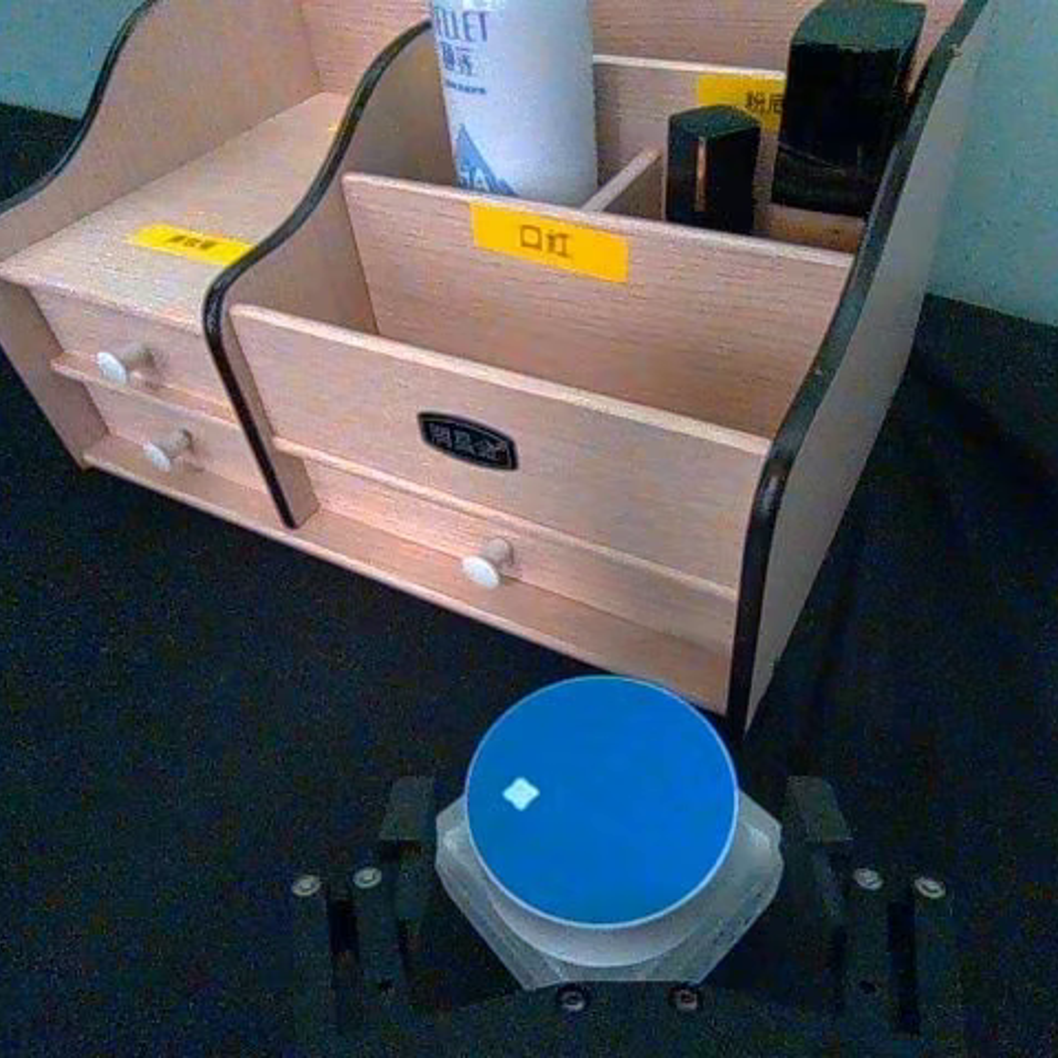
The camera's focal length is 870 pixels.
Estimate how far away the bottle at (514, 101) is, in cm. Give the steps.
Actual span ≈ 4.2 cm
Endpoints: (446, 104), (591, 99)
Apparent span = √((591 − 446)² + (104 − 99)²) = 145 px
Distance from the camera = focal length × actual span ÷ apparent span = 870 × 4.2 ÷ 145 = 25.2 cm
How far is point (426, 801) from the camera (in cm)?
16.8
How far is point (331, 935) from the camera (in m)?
0.126
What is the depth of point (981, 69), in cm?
32.8
